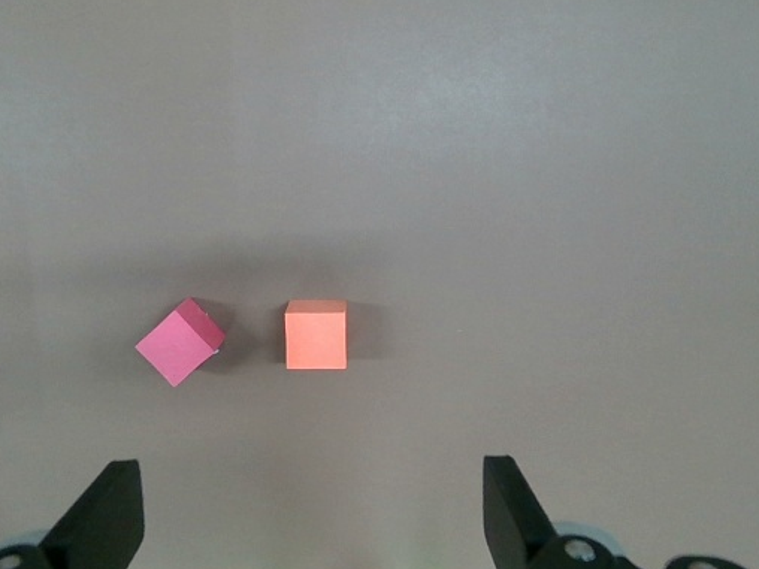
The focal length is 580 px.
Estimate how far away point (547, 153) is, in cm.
61.5
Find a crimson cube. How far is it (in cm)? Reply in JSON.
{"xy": [183, 341], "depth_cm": 58.6}
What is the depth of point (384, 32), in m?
0.594
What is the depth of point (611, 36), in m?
0.595
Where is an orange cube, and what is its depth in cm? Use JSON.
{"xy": [317, 335], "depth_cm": 58.7}
